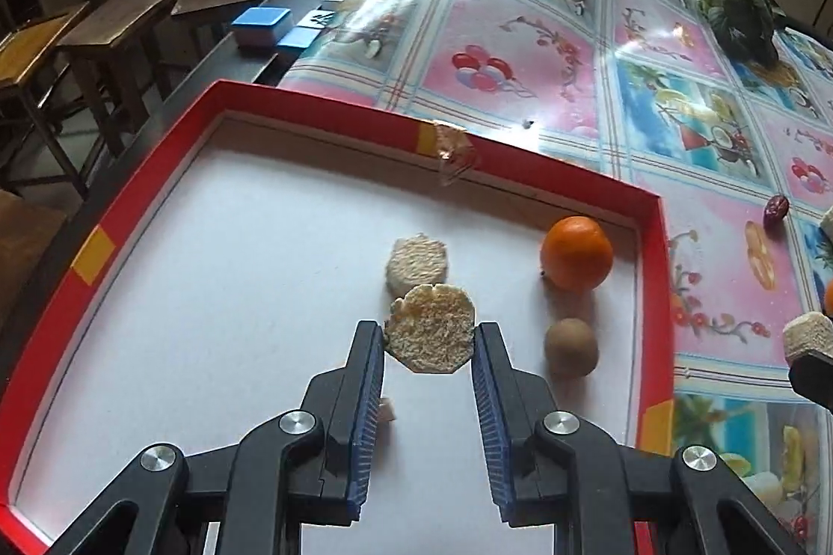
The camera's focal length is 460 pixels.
Wedging a spacer between the round beige chunk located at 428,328 and the brown round fruit located at 570,345, should it be placed just right or left of the round beige chunk in the image?

right

Suppose scene points in front of the lens get negative z values. Which object's z is the maximum of the two, the round beige chunk or the brown round fruit located at 570,345?

the round beige chunk

If I put my fingers on the right side of the round beige chunk, from the camera's view, are they between the round beige chunk and the brown round fruit located at 570,345?

yes

Suppose a laser rangefinder on the camera measures both. Which reflection returns sooner, the round beige chunk or the brown round fruit located at 570,345?

the round beige chunk

